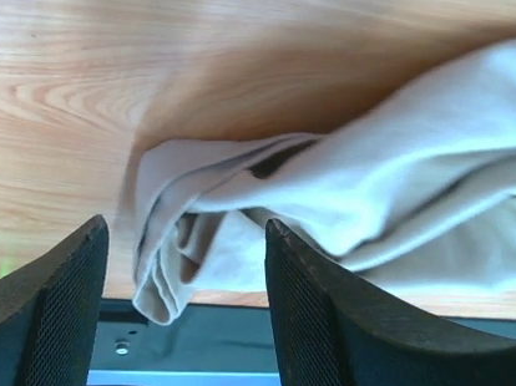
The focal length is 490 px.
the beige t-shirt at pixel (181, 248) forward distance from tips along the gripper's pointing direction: 3.6 centimetres
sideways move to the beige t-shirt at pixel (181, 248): left by 0.3 centimetres
